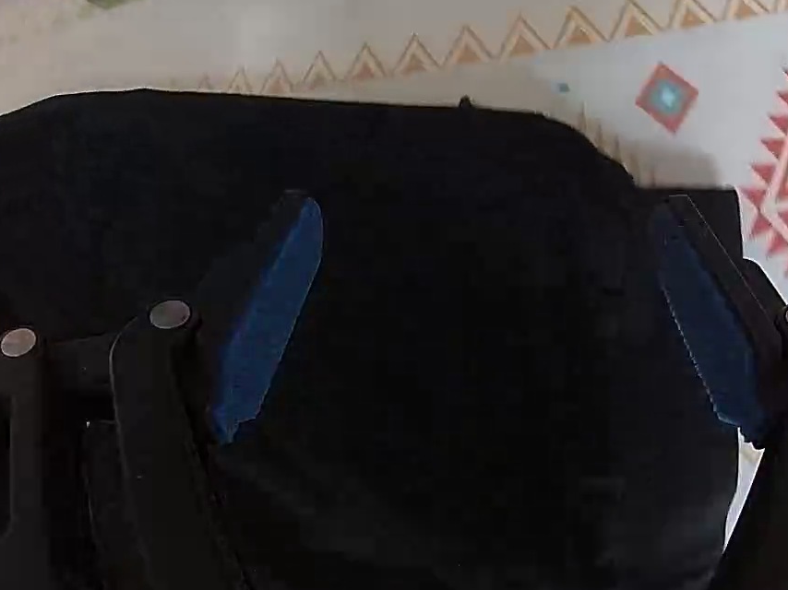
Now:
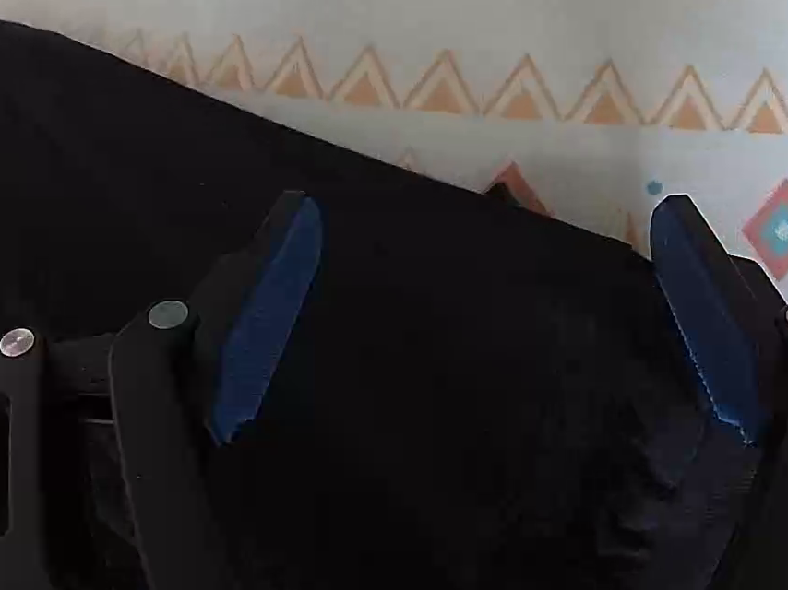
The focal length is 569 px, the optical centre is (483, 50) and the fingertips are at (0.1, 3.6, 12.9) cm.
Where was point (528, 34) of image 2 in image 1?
[465, 12]
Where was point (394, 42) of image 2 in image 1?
[381, 38]
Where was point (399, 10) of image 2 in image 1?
[381, 18]
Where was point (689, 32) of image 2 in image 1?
out of view
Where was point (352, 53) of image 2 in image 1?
[355, 51]
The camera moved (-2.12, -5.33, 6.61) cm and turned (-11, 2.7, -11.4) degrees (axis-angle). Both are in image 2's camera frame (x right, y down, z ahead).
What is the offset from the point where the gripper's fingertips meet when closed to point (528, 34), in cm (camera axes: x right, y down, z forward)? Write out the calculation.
Match in image 1: (465, 12)
Lens distortion: small
Without the rotation = (465, 12) rotated by (11, -2.7, 11.4) degrees = (456, -106)
Parallax in y = -106 - 34 = -140 px
Pixels from centre = -106 - 50 = -156 px
Depth = (focal length * move down - pixels from centre * move ahead) / parallax = (569 * (-5.33) - (-156) * 6.61) / (-140) = (-3032.77 - (-1031.16)) / (-140) = -2001.61 / (-140) = 14.3 cm
Right of the camera = (x - centre x) * depth / focal length = (528 - 483) * 14.3 / 569 = 1.1 cm
Down from the camera = (y - centre y) * depth / focal length = (34 - 50) * 14.3 / 569 = -0.4 cm
Offset = (right, down, depth) - fingertips = (1.1, -0.4, 14.3) - (0.1, 3.6, 12.9) = (1.0, -4.0, 1.4) cm
Between the fingers? no
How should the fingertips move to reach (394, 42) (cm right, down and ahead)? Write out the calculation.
Match in image 1: (381, 38)
Lens distortion: small
Without the rotation = (381, 38) rotated by (11, -2.7, 11.4) degrees = (366, -97)
Parallax in y = -97 - 42 = -139 px
Pixels from centre = -97 - 50 = -147 px
Depth = (focal length * move down - pixels from centre * move ahead) / parallax = (569 * (-5.33) - (-147) * 6.61) / (-139) = (-3032.77 - (-971.67)) / (-139) = -2061.1 / (-139) = 14.8 cm
Right of the camera = (x - centre x) * depth / focal length = (394 - 483) * 14.8 / 569 = -2.3 cm
Down from the camera = (y - centre y) * depth / focal length = (42 - 50) * 14.8 / 569 = -0.2 cm
Offset = (right, down, depth) - fingertips = (-2.3, -0.2, 14.8) - (0.1, 3.6, 12.9) = (-2.4, -3.8, 1.9) cm
Between the fingers? no
